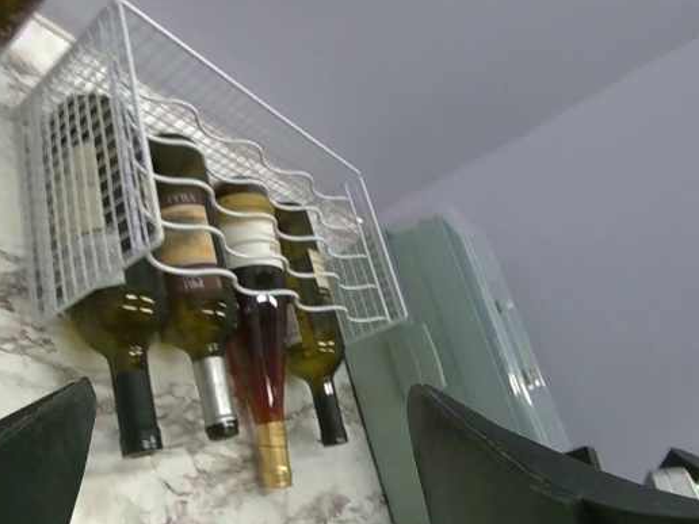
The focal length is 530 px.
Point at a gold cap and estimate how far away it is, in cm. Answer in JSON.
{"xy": [274, 462], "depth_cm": 51.2}
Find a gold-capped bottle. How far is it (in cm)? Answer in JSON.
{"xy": [249, 236], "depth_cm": 54.6}
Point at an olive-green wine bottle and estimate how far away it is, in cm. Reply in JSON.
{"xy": [202, 313], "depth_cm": 45.5}
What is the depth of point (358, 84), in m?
0.73
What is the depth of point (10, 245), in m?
0.41
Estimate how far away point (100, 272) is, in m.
0.35
